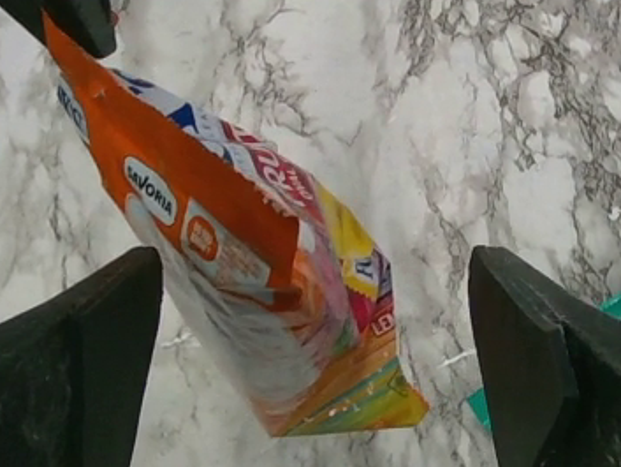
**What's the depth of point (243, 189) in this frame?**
about 142 mm

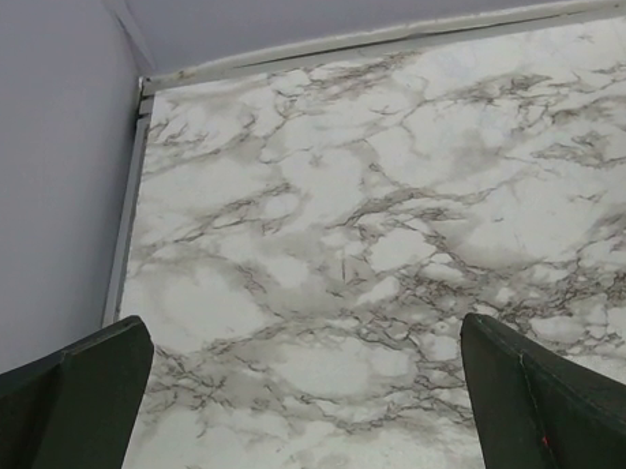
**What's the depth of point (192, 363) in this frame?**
about 462 mm

